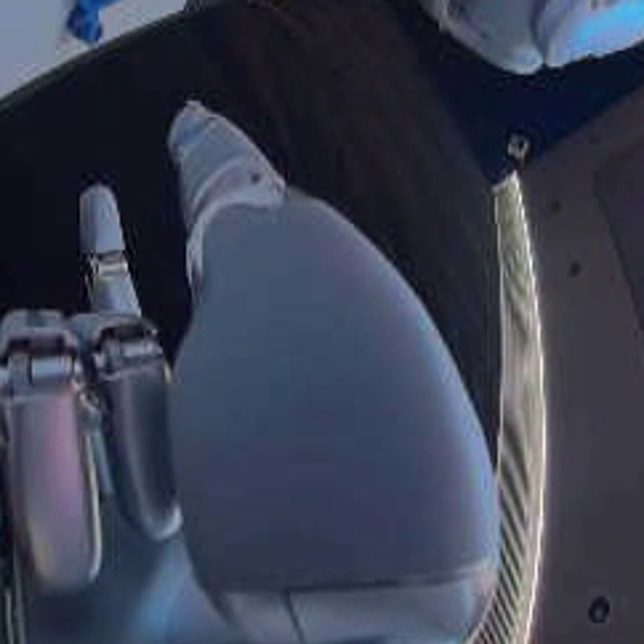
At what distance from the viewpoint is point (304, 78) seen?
0.98 m

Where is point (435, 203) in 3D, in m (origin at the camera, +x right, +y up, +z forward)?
(0.452, 0.349, 1.370)

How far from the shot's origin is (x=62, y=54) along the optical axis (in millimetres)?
175

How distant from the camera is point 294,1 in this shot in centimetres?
106.5

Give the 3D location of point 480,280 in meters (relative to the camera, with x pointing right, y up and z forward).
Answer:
(0.684, 0.124, 1.511)

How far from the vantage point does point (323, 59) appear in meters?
1.08

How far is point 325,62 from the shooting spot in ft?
3.58

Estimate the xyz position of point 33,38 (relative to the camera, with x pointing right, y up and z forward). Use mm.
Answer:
(-165, 141, 137)

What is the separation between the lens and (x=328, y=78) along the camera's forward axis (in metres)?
1.07

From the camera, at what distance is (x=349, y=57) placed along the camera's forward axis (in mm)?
1220

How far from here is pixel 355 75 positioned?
1.21 m

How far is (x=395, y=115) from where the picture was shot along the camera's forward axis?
1.33 meters
